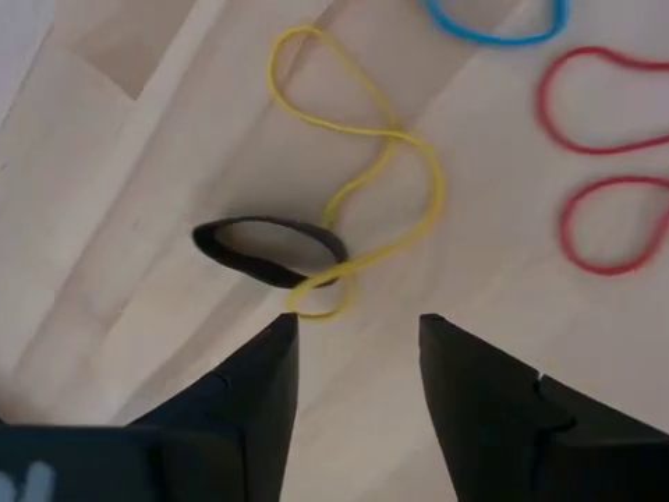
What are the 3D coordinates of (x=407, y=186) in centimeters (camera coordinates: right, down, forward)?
(2.7, -2.4, 17.2)

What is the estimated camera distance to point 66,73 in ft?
0.581

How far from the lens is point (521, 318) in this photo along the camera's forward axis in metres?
0.179

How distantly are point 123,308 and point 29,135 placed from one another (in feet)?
0.279

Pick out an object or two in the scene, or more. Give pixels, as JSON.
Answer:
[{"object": "dark band", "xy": [269, 250]}, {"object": "yellow band", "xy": [389, 134]}]

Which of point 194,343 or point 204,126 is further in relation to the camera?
point 194,343

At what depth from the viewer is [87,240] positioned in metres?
0.193

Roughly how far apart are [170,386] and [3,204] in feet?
0.372

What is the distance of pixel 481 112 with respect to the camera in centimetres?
16.3

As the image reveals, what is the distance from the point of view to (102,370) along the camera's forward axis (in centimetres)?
20.8

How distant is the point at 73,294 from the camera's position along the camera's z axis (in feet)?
0.659

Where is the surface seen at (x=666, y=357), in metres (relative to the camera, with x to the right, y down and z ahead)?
(0.124, 0.040, 0.176)

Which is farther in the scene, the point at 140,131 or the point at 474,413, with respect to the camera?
the point at 140,131

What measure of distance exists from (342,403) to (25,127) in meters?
0.182

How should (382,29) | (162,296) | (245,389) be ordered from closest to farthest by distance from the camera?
(245,389) < (382,29) < (162,296)

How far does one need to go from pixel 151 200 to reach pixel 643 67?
0.185m

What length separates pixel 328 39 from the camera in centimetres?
16.3

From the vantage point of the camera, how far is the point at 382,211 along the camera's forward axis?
0.175 m
